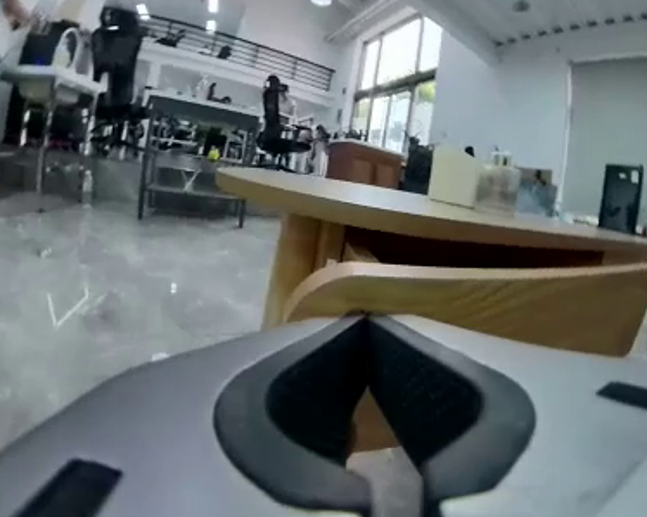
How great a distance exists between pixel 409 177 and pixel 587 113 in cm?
276.0

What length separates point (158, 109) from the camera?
1329mm

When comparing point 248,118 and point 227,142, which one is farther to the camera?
point 227,142

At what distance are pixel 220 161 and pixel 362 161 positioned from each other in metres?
1.128

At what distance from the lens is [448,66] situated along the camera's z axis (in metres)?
3.504

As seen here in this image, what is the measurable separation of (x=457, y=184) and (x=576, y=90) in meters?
3.923

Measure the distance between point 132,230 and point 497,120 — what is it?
14.453 feet

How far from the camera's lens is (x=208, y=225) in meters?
1.726

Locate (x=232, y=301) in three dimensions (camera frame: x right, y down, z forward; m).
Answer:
(-0.311, 0.155, 0.924)

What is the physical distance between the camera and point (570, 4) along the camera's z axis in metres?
1.199

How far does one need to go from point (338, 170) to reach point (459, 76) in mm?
3410

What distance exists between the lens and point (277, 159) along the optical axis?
3081mm

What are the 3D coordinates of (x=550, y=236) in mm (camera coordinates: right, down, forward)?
(215, -9, 197)

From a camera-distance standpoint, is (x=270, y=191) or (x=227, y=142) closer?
(x=270, y=191)

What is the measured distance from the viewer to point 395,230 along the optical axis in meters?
0.172

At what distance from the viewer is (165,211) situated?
1.807 metres

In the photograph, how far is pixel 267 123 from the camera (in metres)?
2.640

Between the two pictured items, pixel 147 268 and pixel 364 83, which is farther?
pixel 364 83

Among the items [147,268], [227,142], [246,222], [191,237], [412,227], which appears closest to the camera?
[412,227]

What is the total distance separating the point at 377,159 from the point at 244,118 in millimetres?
1169

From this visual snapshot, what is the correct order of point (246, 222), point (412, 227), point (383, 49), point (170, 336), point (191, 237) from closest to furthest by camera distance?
point (412, 227) < point (170, 336) < point (191, 237) < point (246, 222) < point (383, 49)

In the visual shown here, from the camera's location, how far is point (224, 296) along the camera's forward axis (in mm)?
947

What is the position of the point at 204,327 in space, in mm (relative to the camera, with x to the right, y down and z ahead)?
(-339, 208, 760)
